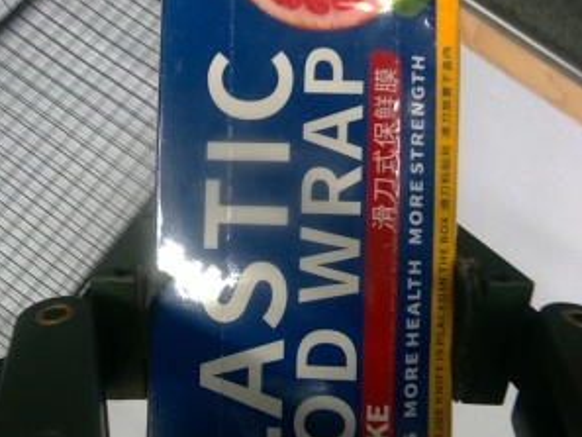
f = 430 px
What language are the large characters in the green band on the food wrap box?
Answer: The band is red rather than green, and its large characters are Chinese.
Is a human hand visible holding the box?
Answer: No, only gripper jaws.
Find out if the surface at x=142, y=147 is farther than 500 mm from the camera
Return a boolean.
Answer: false
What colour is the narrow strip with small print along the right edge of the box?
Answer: Yellow-orange
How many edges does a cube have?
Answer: A cube has twelve edges.
